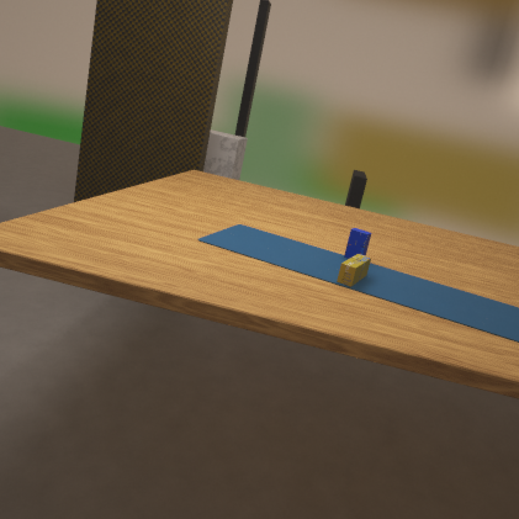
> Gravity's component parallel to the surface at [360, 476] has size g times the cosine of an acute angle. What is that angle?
around 90 deg
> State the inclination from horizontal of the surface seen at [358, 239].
around 89 deg
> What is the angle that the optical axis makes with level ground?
around 18 deg
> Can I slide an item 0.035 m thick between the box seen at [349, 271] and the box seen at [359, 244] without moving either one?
yes
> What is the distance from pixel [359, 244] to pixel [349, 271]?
around 0.182 m
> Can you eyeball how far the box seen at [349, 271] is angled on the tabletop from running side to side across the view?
around 60 deg
